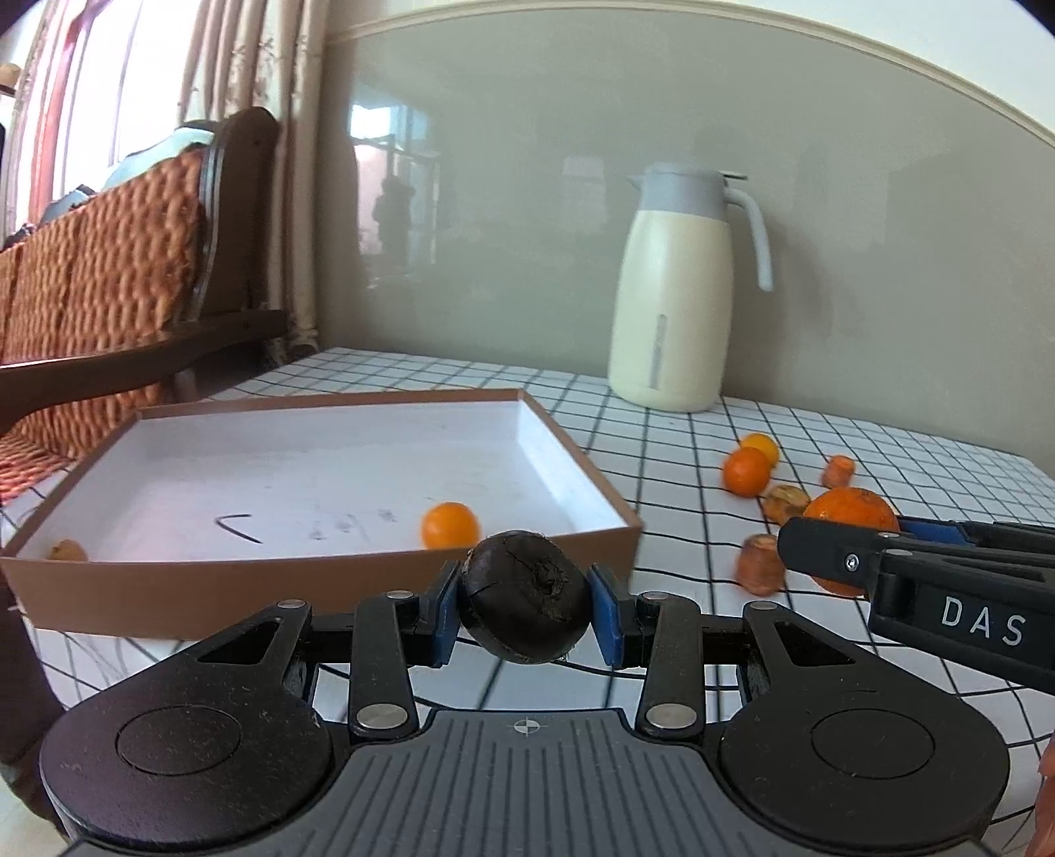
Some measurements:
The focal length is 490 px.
I'd like the distance from the camera to the dark wrinkled round fruit. Reply in plain English.

0.125 m or so.

Does the shallow brown box or the cream thermos jug sit farther from the camera? Reply in plain English.

The farther one is the cream thermos jug.

From this photo, how wide is the dark wrinkled round fruit? Reply in plain English.

Roughly 0.039 m.

What's the as-the-crow-flies distance from the shallow brown box @ (328, 486) to the dark wrinkled round fruit @ (525, 605)? Reply in plain English.

It's about 0.237 m.

